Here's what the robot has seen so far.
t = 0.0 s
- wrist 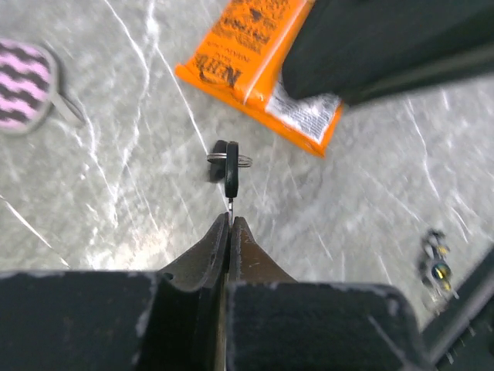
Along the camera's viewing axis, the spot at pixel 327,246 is 12 inches out.
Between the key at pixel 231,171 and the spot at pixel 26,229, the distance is 11 inches.
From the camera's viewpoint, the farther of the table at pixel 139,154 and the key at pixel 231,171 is the table.
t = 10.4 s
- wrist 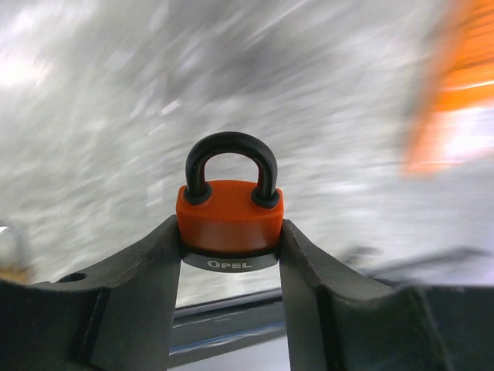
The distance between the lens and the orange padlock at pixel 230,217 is 5 inches.
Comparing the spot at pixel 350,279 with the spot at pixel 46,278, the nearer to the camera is the spot at pixel 350,279.
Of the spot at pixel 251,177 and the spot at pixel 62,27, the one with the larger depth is the spot at pixel 251,177.
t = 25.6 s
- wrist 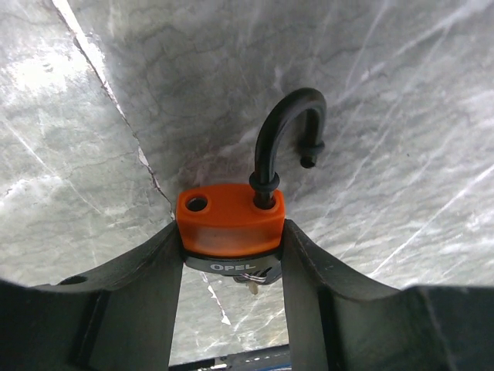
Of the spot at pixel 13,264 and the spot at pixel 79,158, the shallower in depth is the spot at pixel 79,158.
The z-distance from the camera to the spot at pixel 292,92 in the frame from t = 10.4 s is 9 inches.
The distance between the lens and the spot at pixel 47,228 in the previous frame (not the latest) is 9 inches.
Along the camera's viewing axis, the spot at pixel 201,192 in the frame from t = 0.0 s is 12 inches out.
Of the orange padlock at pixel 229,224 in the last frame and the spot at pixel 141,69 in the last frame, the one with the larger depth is the orange padlock at pixel 229,224 in the last frame.
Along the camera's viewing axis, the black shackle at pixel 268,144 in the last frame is 4 inches out.
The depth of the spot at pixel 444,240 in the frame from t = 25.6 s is 8 inches.
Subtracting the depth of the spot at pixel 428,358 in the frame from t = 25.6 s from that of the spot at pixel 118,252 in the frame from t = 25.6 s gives 5 inches.
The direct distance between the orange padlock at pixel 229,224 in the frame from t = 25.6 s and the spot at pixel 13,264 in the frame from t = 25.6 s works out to 5 inches.
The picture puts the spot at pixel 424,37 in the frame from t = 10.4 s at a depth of 10 inches.
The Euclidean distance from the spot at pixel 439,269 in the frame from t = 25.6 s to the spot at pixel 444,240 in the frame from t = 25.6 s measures 2 inches.
